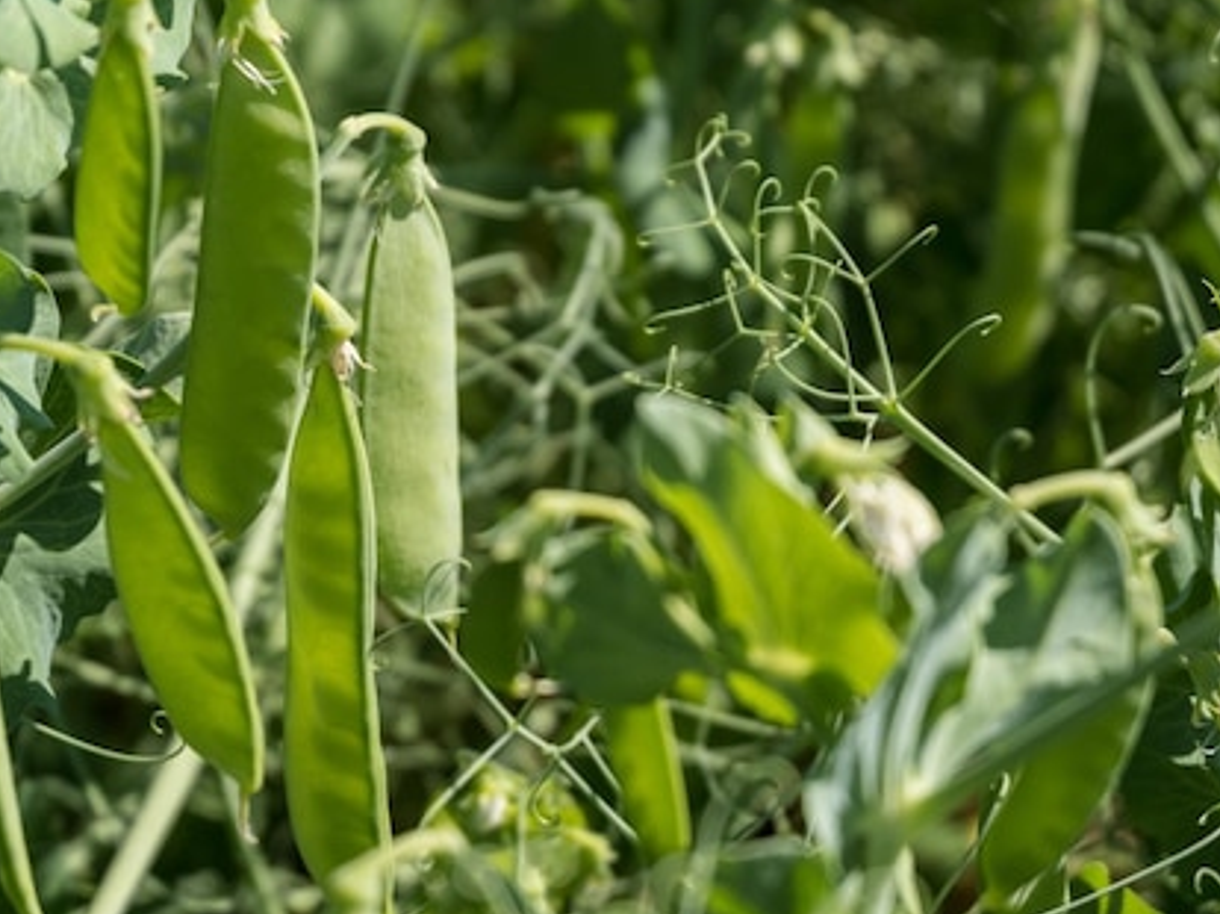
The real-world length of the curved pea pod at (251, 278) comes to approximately 3 inches.
